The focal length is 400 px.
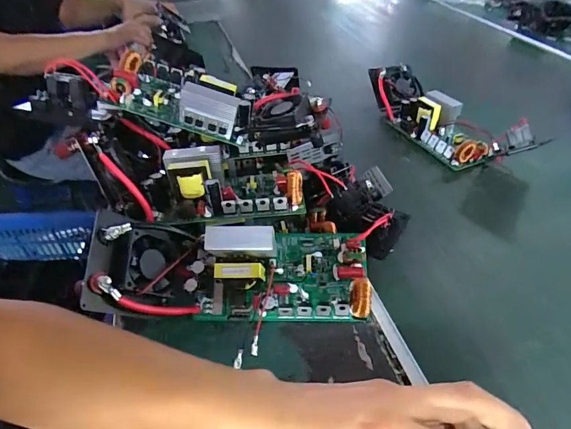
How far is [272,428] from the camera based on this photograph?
0.782 ft

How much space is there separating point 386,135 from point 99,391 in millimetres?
647

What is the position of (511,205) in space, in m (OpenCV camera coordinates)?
(0.325, -0.013, 0.570)

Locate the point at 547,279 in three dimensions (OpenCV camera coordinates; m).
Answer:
(0.367, 0.091, 0.554)

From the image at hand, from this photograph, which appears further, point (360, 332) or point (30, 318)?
point (360, 332)

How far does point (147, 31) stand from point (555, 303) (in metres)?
0.98

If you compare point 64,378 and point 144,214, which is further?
point 144,214

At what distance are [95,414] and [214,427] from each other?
0.288 feet

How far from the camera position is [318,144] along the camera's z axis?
0.54 m

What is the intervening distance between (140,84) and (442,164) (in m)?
0.49

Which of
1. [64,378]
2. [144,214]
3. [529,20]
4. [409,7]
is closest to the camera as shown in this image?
[64,378]

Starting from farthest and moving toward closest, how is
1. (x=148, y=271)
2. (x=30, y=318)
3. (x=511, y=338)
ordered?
(x=511, y=338), (x=148, y=271), (x=30, y=318)

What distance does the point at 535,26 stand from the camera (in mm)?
1067

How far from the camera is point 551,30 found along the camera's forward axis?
1.06m

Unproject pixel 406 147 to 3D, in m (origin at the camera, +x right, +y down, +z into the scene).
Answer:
(0.215, -0.118, 0.703)

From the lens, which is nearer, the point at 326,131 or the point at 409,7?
the point at 326,131

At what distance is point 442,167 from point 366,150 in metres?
0.17

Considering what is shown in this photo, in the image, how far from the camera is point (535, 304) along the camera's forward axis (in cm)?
55.9

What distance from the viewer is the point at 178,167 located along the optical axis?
469 mm

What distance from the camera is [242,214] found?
45.9 centimetres

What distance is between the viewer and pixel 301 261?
43.8 centimetres

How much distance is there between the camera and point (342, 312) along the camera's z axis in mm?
419

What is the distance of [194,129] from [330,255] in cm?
24.4
